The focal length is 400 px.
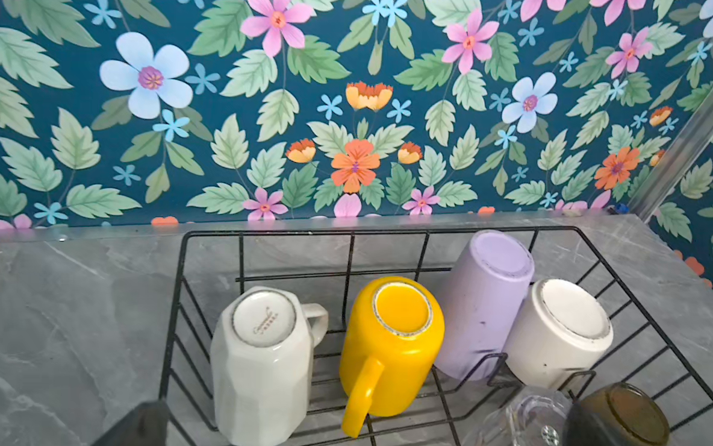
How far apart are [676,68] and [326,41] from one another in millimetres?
553

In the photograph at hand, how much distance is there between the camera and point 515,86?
55.4 centimetres

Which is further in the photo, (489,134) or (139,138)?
(489,134)

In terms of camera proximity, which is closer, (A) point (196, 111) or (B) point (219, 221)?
(A) point (196, 111)

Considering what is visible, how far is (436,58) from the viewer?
1.630 ft

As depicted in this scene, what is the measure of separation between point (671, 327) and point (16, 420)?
753mm

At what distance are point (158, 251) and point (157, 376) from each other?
0.153 metres

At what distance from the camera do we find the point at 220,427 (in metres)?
0.335

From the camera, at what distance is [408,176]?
0.609 m

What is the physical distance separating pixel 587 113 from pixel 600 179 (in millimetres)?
159

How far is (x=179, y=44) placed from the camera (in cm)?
41.8

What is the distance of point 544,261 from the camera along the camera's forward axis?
0.607m

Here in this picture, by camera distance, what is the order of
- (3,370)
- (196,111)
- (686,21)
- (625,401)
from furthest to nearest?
(686,21), (196,111), (3,370), (625,401)

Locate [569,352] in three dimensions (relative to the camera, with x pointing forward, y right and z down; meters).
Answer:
(0.380, 0.200, 0.112)

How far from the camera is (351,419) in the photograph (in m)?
0.320

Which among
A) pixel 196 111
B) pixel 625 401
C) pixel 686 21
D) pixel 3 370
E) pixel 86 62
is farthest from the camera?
pixel 686 21

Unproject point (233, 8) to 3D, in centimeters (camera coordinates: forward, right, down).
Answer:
(40.8, -12.7, -20.8)

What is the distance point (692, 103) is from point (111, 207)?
0.904 metres

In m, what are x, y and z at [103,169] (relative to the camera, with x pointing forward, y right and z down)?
(0.484, -0.301, -0.061)

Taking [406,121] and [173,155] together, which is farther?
[406,121]

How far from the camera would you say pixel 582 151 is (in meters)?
0.667

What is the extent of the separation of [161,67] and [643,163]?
2.616ft

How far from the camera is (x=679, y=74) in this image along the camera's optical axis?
60.8 centimetres
